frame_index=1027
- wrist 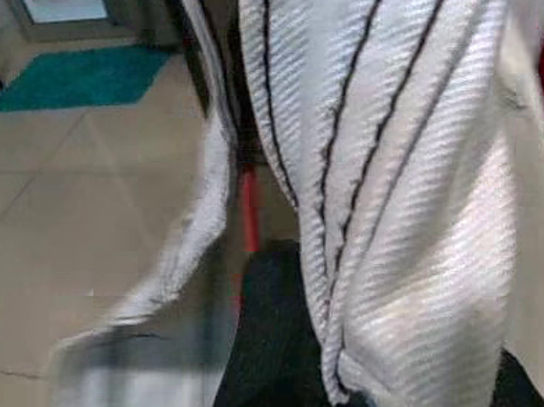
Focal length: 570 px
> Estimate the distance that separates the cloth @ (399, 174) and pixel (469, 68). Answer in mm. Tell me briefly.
That's roughly 13 millimetres.
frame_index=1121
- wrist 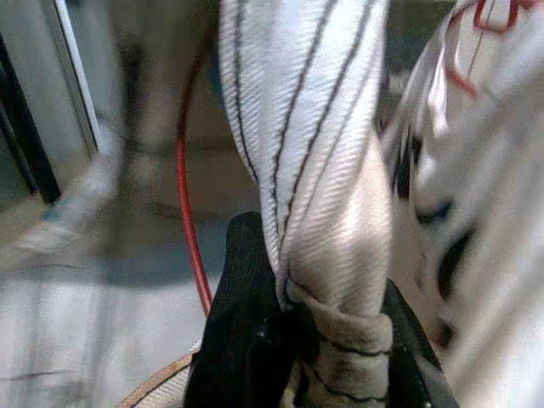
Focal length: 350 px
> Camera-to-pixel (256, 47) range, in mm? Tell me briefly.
The camera is 61 millimetres from pixel (256, 47).
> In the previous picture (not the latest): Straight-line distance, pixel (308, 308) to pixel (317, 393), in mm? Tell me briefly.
It's about 11 millimetres.
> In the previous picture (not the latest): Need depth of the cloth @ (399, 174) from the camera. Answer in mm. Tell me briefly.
About 57 millimetres from the camera.
